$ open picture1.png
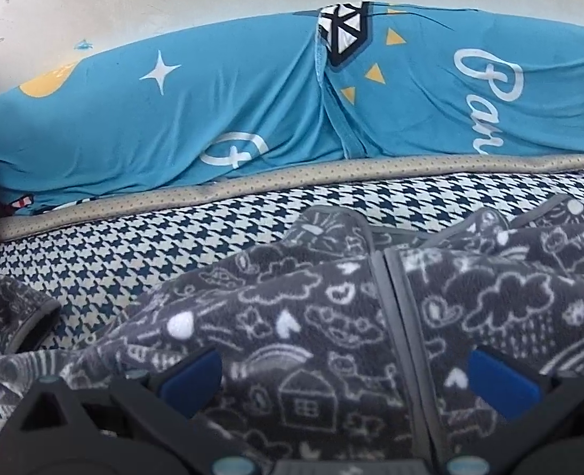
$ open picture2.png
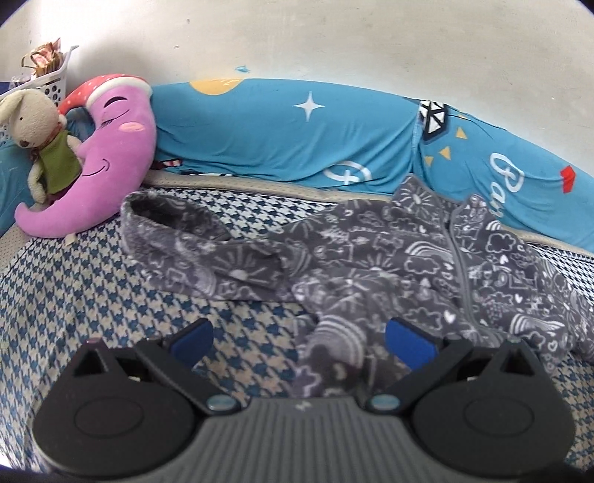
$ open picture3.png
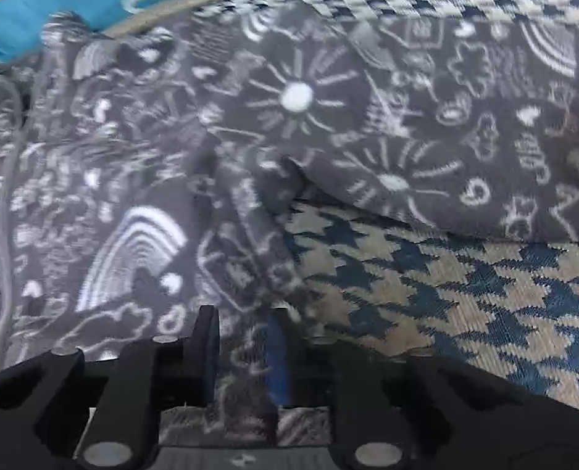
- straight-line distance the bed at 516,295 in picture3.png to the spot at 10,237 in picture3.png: 27.2 cm
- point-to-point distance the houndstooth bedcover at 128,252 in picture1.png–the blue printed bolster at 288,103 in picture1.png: 22.2 cm
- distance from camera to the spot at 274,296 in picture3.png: 16.8 cm
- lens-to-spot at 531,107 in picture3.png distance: 19.2 cm
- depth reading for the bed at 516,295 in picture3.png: 16.1 cm
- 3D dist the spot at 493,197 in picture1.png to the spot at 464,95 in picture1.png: 12.2 cm
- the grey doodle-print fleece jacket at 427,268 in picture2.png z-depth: 29.4 cm
